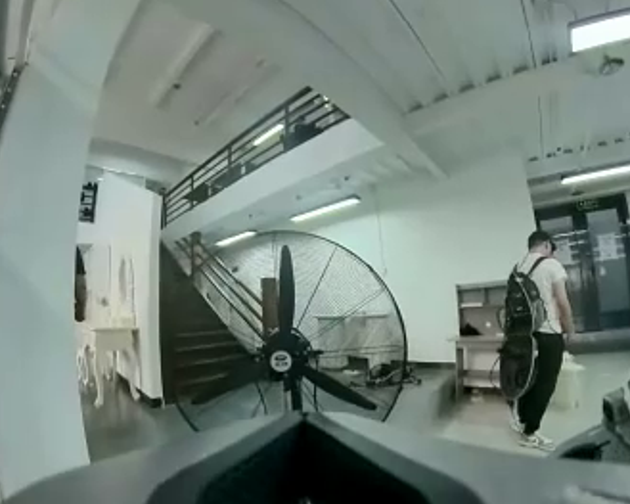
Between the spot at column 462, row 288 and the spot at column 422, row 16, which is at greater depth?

The spot at column 462, row 288

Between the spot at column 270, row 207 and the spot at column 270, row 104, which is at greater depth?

The spot at column 270, row 104

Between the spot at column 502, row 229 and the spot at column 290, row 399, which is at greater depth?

The spot at column 502, row 229

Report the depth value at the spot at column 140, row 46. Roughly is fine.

3.7 meters

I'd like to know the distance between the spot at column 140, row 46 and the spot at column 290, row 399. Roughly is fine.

5.5 meters

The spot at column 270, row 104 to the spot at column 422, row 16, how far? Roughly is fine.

3.9 meters

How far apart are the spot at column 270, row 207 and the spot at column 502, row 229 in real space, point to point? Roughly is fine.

2.8 meters

